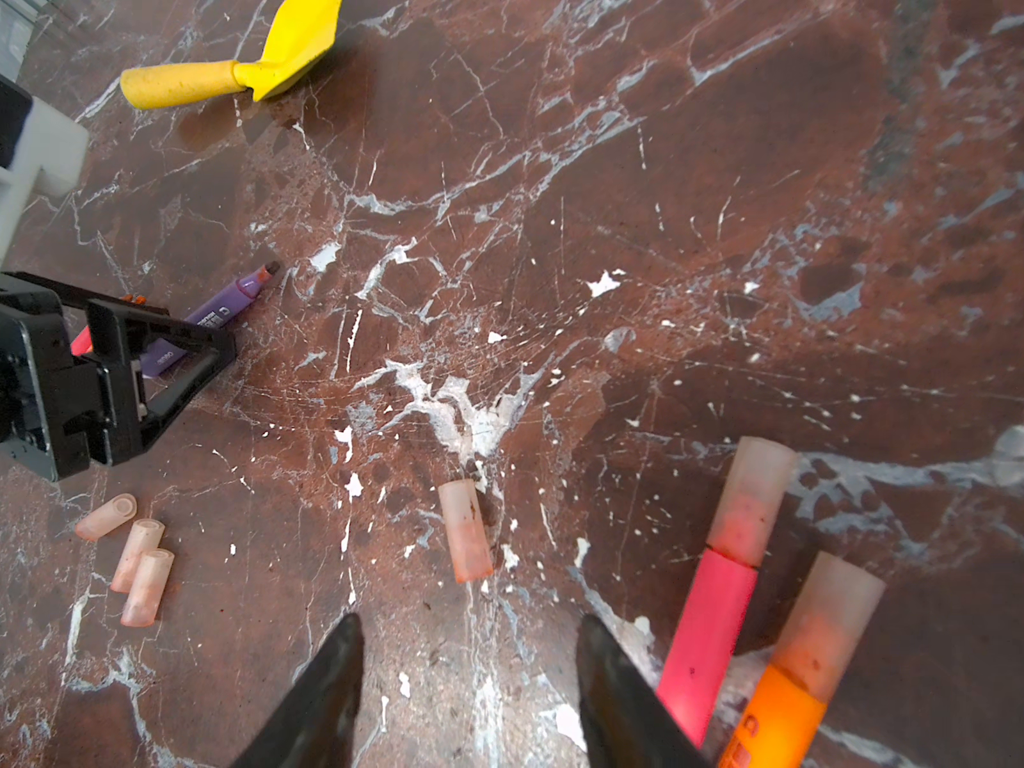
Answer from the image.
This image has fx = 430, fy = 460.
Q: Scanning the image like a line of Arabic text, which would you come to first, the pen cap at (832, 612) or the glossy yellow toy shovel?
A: the pen cap
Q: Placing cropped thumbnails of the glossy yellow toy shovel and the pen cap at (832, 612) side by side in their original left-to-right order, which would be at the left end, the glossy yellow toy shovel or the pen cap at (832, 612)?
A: the glossy yellow toy shovel
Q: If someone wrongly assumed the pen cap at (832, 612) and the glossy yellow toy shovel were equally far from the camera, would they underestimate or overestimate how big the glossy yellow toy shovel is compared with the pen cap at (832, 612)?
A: underestimate
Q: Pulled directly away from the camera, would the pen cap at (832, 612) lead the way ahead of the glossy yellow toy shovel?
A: no
